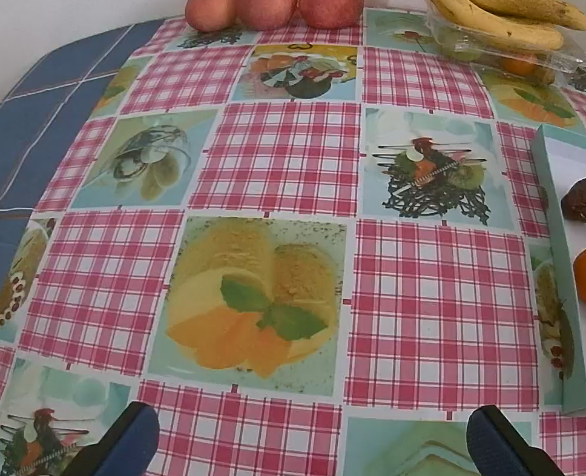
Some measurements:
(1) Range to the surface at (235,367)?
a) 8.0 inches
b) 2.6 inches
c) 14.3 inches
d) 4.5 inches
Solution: a) 8.0 inches
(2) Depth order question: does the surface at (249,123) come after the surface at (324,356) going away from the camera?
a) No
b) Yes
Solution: b) Yes
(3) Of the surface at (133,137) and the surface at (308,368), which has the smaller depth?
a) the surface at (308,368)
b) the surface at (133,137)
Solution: a) the surface at (308,368)
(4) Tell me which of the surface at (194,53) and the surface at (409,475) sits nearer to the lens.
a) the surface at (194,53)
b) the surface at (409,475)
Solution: b) the surface at (409,475)
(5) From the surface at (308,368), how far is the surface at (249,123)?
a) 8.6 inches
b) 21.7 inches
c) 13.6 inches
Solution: a) 8.6 inches
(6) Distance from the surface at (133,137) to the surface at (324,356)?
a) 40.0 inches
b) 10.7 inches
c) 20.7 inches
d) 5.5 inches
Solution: b) 10.7 inches
